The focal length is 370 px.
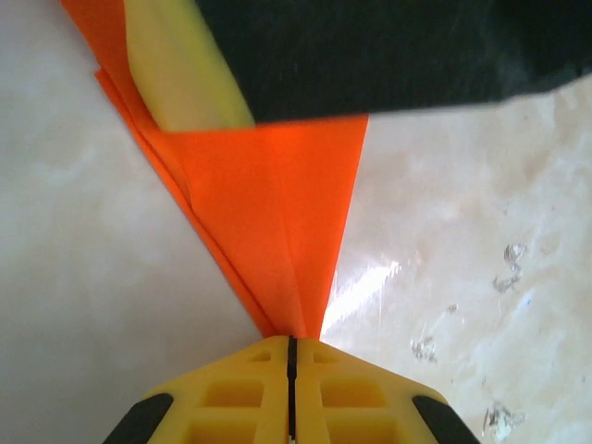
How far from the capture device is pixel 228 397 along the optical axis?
0.072 meters

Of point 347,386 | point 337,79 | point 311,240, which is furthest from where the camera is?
point 311,240

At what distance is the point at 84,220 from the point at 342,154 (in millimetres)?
66

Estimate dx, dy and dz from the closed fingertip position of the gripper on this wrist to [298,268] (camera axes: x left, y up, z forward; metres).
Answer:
(-0.001, 0.023, 0.002)

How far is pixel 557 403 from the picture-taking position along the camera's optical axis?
0.128 meters

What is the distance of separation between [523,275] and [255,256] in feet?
0.309

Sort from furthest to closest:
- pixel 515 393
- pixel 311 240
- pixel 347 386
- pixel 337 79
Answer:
pixel 515 393
pixel 311 240
pixel 347 386
pixel 337 79

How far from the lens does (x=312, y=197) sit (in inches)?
3.81

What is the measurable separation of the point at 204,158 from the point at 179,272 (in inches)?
1.10

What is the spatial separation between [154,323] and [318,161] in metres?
0.058

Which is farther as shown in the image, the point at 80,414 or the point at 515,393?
the point at 515,393

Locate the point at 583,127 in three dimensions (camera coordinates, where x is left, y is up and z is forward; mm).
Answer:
(-108, 36, 133)

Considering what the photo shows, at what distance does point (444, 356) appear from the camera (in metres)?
0.112

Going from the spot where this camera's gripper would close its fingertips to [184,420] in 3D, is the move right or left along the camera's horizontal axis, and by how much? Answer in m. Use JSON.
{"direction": "left", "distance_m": 0.017}

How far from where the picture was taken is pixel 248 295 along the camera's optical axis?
92mm

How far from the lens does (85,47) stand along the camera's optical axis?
0.264 feet

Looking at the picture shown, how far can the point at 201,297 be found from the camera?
89mm

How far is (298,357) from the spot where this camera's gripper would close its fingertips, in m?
0.016

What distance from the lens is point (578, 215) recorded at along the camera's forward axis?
13.2 centimetres

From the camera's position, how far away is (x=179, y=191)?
0.087 m

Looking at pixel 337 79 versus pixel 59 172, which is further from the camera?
pixel 59 172

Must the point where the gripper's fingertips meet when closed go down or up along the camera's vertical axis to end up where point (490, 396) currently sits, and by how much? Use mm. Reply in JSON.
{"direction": "down", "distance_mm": 22}

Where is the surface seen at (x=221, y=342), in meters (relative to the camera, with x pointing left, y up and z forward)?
(0.017, -0.029, 0.090)

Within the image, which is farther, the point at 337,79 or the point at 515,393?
the point at 515,393

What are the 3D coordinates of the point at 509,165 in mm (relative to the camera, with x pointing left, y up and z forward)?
(-74, 20, 121)

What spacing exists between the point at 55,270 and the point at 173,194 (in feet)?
0.099
